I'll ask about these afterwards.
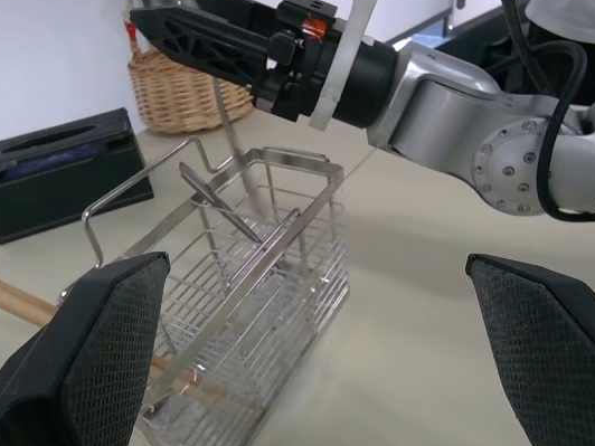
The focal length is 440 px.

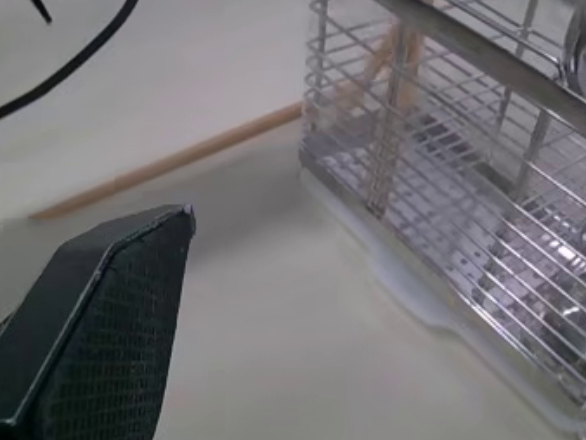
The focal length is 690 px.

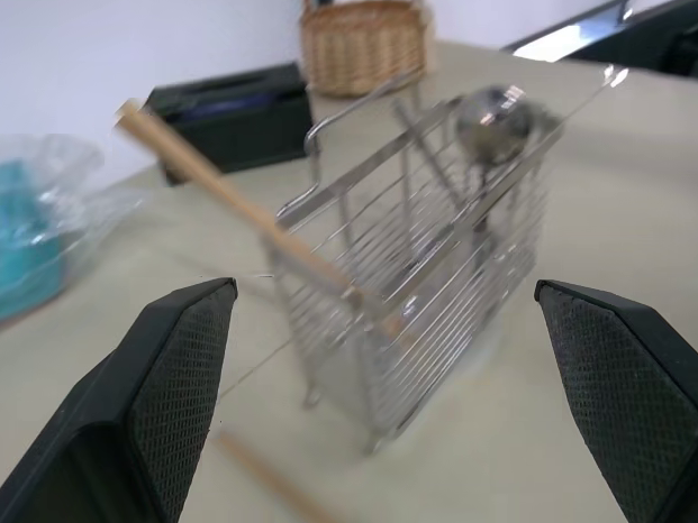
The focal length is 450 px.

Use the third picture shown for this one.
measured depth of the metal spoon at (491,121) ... 0.250m
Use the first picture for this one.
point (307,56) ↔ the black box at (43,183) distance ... 0.406m
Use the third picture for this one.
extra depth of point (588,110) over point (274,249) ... 0.356m
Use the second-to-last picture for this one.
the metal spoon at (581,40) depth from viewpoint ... 0.226m
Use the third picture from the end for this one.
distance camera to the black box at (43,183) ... 0.498m
